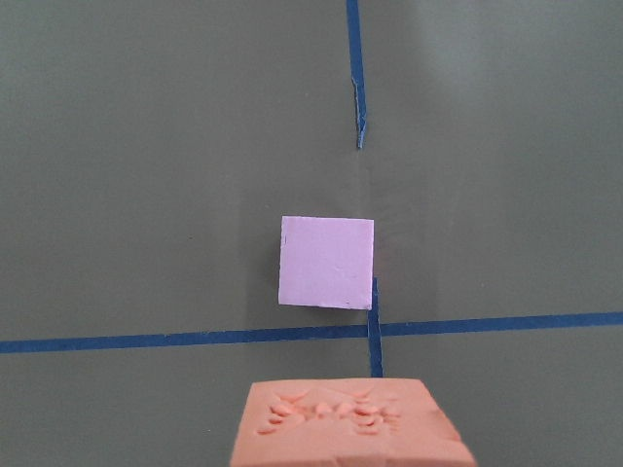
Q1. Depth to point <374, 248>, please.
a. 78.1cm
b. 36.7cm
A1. b.

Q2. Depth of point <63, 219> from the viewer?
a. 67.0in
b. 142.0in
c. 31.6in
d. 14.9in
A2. d.

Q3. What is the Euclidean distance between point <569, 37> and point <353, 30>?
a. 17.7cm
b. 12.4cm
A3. a.

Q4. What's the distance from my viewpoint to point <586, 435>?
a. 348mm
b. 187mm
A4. a.

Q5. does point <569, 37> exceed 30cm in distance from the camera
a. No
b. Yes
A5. b.

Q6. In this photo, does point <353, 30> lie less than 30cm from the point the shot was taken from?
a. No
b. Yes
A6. a.

